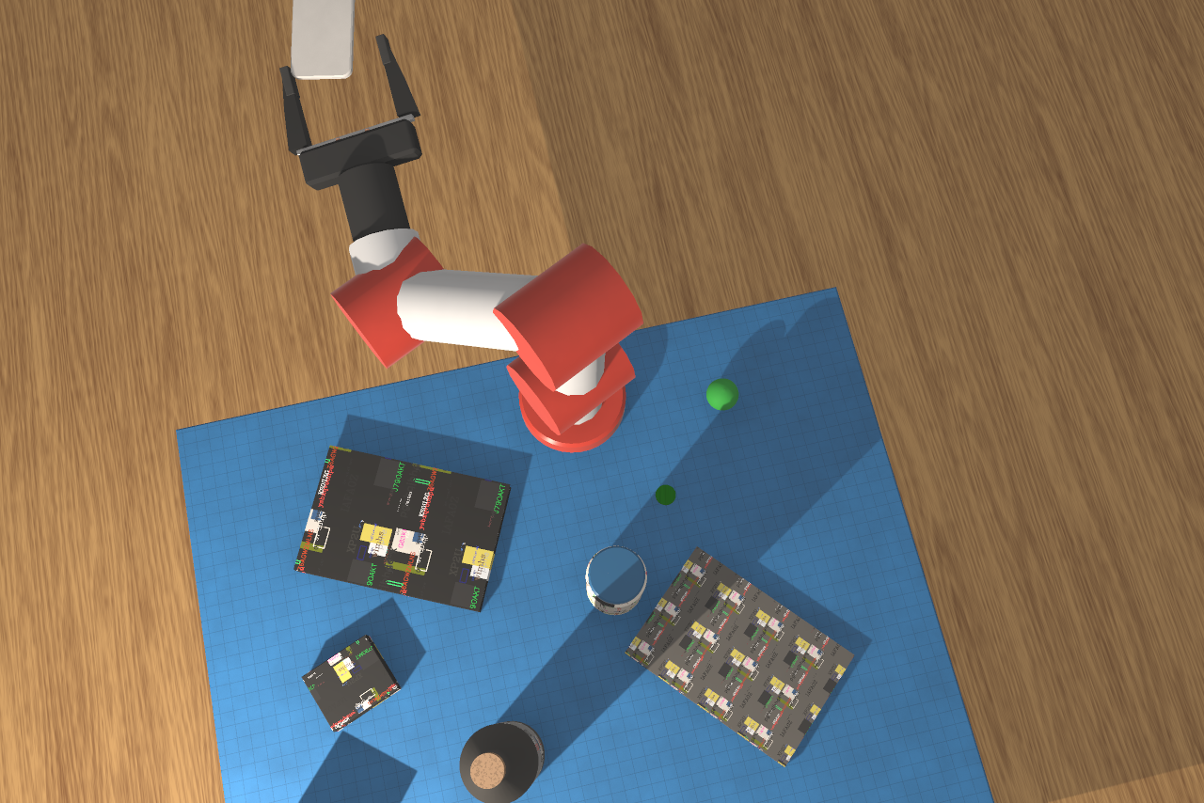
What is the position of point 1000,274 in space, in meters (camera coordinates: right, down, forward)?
(0.861, -0.276, 2.372)

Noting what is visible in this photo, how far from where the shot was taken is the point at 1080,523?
222.9 cm

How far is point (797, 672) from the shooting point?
1.272 meters

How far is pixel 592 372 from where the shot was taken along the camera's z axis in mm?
1144

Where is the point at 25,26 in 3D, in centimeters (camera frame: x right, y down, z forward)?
(-132.1, -85.9, 251.4)

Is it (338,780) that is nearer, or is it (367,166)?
(367,166)

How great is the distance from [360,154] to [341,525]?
0.433m

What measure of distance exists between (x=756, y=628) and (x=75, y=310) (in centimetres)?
173.2

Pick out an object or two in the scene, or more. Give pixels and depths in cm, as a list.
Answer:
- bottle (501, 762): 96.7 cm
- ball (722, 394): 133.1 cm

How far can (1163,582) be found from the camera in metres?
2.198

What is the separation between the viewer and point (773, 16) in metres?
2.538

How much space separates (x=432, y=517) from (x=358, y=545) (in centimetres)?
9.2

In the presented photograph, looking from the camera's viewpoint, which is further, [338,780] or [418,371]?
[418,371]

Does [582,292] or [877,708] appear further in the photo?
[877,708]

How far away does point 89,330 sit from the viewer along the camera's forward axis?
7.615ft

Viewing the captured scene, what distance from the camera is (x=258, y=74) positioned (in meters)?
2.486

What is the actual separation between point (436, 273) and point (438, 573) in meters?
0.371

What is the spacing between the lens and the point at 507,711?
1268mm
